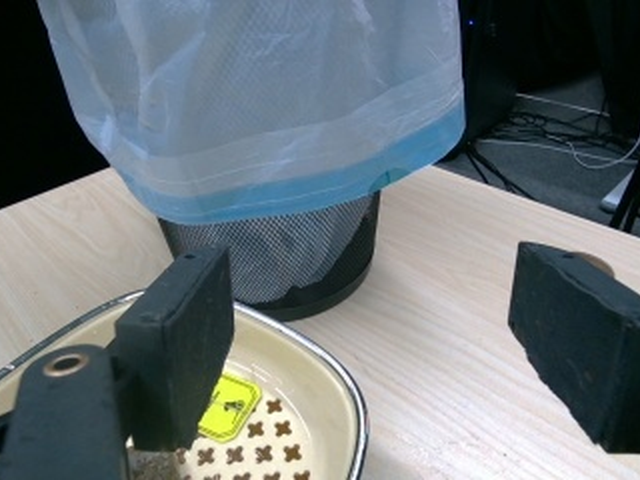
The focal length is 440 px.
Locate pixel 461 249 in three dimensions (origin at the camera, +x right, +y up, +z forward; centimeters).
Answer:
(14.0, -0.9, 42.7)

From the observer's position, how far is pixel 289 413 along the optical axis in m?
0.182

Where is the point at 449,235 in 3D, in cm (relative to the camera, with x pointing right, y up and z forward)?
(13.4, 0.5, 44.6)

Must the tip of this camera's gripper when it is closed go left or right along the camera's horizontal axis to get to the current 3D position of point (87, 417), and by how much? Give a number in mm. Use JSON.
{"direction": "left", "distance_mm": 41}

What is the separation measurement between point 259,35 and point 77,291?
31.6 cm

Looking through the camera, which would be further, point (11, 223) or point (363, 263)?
point (11, 223)

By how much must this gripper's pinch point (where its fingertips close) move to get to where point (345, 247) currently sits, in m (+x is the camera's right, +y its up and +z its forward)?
(0.009, 0.001, 0.251)

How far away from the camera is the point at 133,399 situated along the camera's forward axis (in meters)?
0.069

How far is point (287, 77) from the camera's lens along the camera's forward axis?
0.705ft

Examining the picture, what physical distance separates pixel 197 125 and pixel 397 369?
217 mm

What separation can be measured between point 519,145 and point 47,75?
1836 millimetres

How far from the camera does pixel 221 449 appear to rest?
0.173 metres

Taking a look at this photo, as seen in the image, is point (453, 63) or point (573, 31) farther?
point (573, 31)

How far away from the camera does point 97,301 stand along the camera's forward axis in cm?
39.5

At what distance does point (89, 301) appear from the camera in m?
0.395

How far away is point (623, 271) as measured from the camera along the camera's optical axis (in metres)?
0.390

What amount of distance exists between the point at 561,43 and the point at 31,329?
90.92 inches

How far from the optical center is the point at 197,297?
0.078m

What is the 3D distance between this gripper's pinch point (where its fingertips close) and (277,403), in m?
0.103

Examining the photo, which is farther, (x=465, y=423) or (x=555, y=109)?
(x=555, y=109)

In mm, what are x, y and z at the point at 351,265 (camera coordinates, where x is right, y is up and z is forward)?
(27, -21, 373)

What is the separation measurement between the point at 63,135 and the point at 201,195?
976 millimetres

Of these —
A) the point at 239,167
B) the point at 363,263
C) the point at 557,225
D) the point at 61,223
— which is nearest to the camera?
the point at 239,167

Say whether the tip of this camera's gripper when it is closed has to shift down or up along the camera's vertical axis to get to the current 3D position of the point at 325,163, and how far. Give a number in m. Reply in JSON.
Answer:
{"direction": "up", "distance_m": 0.049}

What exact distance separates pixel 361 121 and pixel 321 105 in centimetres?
2.5

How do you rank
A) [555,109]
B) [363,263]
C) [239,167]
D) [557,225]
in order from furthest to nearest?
[555,109], [557,225], [363,263], [239,167]

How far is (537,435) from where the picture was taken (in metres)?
0.272
